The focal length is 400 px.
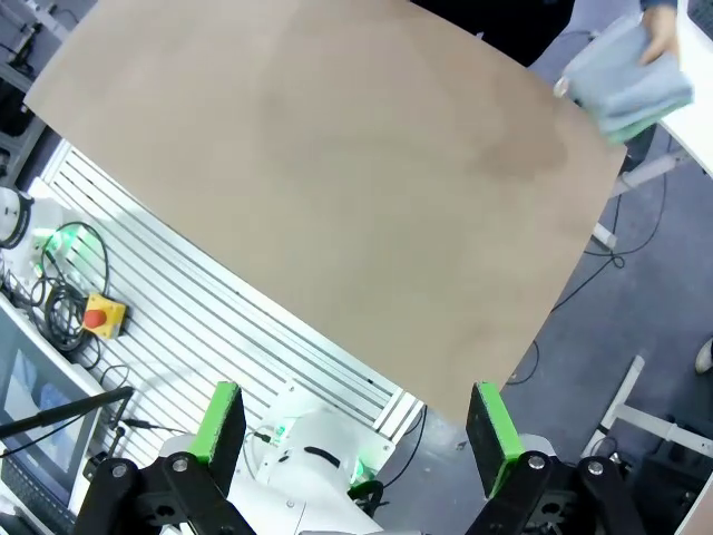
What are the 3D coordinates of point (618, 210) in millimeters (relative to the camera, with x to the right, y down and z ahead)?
(1130, -287, 1486)

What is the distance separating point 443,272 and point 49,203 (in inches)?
34.37

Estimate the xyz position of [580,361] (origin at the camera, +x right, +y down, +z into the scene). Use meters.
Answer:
(0.909, 0.349, 1.455)

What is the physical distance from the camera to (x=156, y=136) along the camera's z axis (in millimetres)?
639

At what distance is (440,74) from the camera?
637 mm

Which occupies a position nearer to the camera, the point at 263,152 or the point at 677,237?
the point at 263,152

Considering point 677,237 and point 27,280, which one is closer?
point 27,280

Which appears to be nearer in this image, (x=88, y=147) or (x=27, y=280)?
(x=88, y=147)

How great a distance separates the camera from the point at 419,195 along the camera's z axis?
623 mm

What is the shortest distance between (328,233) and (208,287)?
0.298m

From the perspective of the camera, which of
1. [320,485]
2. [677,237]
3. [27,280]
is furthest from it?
[677,237]

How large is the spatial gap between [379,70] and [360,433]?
65.6 centimetres

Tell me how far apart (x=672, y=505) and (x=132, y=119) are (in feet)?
7.372

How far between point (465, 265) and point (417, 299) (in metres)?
0.092

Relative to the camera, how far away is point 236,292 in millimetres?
760

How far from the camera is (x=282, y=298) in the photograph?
615mm

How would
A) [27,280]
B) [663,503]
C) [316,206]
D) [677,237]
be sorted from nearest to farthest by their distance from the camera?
[316,206]
[27,280]
[663,503]
[677,237]

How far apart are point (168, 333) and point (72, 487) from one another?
1.562 feet

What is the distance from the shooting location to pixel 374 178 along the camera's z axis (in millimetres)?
626

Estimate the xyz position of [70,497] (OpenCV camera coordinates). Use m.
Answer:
(-0.684, 0.526, 0.678)

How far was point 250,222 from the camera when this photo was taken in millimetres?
625

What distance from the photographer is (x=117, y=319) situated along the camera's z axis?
2.350ft

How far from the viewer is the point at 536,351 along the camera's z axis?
4.806 feet
